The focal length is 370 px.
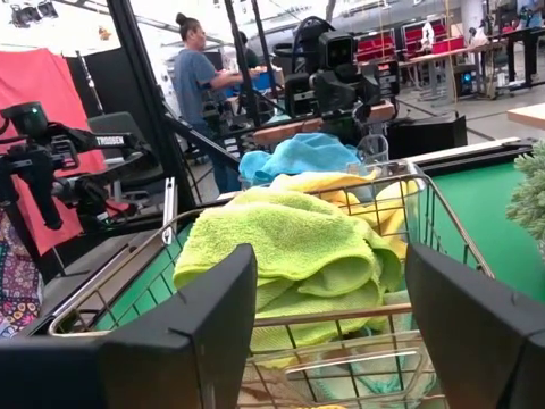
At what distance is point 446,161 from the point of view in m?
0.779

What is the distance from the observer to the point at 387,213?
446mm

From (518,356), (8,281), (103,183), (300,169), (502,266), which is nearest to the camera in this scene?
(518,356)

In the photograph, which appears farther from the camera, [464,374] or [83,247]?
[83,247]

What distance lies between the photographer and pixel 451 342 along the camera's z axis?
0.259 ft

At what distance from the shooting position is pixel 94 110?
397.2 centimetres

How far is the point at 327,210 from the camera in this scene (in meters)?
0.322

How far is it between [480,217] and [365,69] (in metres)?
0.294

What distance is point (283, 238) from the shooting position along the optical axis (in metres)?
0.301

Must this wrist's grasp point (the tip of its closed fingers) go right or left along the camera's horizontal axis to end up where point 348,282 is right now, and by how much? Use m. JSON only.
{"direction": "right", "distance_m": 0.043}

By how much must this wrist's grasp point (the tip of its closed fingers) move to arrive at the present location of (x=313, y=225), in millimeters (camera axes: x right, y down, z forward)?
(18, -1, 198)

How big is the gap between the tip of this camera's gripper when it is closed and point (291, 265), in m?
0.188

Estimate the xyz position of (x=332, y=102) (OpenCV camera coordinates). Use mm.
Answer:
(95, -160, 576)

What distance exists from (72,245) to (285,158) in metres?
3.593

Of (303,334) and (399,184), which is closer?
(303,334)

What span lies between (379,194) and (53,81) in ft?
13.020

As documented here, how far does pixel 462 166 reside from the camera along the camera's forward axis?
73.5 centimetres

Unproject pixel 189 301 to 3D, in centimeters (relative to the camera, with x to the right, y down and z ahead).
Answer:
(-1.6, 1.9, 7.2)

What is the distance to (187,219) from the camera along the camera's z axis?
2.770 ft

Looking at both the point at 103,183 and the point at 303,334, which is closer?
the point at 303,334

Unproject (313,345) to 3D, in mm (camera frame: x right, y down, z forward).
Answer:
(27, 92, 238)

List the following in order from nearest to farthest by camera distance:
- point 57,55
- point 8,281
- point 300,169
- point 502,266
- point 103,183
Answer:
point 502,266
point 300,169
point 103,183
point 8,281
point 57,55

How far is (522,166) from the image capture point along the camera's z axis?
34.7 centimetres

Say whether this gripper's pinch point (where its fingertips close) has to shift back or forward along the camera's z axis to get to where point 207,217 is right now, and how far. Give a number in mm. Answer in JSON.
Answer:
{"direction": "forward", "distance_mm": 195}

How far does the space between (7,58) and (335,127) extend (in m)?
3.535

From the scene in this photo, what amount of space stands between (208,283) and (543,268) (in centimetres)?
43.1

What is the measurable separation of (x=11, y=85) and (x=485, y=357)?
13.155 feet
